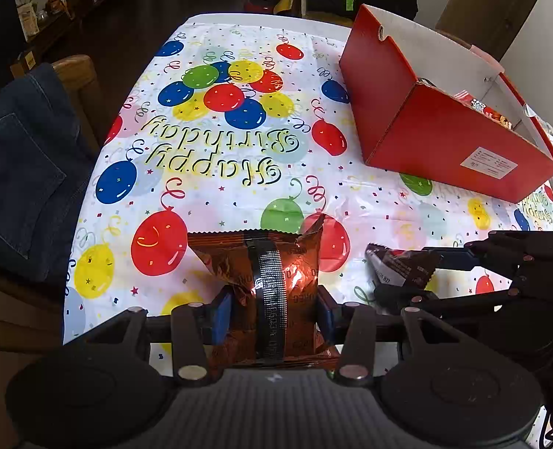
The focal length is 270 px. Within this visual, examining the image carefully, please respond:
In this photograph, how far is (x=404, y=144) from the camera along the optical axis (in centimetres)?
22.6

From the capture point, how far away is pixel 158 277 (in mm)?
181

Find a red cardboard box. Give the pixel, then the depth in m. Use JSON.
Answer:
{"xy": [442, 128], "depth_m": 0.198}

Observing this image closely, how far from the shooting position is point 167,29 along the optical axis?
1663mm

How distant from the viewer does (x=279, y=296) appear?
5.06 inches

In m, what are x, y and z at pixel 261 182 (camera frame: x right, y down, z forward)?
(-0.012, -0.035, 0.230)

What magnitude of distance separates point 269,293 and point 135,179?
0.162 meters

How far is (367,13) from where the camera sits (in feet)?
0.808

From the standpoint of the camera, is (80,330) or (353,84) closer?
(80,330)

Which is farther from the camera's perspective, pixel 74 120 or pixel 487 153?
pixel 74 120

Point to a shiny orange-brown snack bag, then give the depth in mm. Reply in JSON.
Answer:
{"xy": [266, 286], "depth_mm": 129}

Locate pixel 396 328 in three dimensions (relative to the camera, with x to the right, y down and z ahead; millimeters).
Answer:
(43, 38, 88)

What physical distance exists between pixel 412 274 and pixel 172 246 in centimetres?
17.2

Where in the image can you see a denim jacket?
(23, 172)

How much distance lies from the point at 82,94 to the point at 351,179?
0.433 m

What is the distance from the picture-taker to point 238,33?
1.158 feet

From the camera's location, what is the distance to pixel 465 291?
0.215 m

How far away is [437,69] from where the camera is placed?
32.9cm

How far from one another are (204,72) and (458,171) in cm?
31.6

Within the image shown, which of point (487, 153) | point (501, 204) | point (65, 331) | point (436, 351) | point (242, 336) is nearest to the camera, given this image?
point (436, 351)
